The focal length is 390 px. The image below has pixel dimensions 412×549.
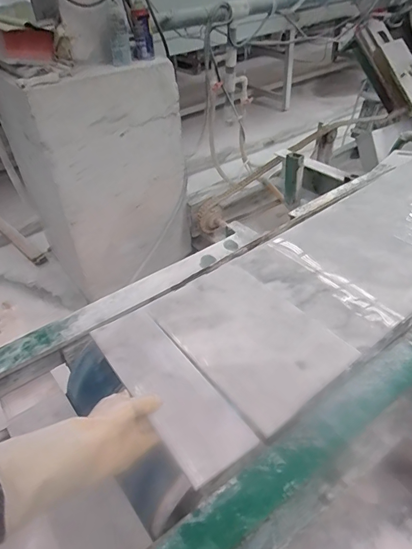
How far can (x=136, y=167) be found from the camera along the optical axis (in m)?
1.48

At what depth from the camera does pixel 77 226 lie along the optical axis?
1549 mm

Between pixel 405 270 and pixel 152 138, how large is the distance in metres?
1.05

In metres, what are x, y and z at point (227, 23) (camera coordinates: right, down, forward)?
(0.098, -1.134, 1.781)

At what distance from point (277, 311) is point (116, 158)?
1001mm

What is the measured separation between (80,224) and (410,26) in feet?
4.33

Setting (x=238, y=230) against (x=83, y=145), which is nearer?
(x=238, y=230)

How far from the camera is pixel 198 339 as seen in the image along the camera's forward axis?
0.63 metres

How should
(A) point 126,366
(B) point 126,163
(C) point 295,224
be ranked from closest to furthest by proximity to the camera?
1. (A) point 126,366
2. (C) point 295,224
3. (B) point 126,163

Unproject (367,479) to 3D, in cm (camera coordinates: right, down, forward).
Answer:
(45.1, 57.2, 109.9)

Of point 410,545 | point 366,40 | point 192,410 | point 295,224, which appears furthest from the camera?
point 366,40

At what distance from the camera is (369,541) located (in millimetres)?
1024

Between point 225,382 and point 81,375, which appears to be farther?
point 81,375

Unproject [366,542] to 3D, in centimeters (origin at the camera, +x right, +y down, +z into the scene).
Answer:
(41.7, 69.6, 102.3)

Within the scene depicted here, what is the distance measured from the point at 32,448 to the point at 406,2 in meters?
1.51

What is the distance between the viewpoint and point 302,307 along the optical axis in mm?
670

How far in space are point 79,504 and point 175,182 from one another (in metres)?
1.29

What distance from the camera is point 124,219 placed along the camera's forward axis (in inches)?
63.26

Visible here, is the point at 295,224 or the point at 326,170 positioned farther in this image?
the point at 326,170

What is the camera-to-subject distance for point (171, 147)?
1.52 meters

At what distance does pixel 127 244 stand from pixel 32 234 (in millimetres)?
891

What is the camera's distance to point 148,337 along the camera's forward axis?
2.084 ft

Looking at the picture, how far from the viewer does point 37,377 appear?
725mm
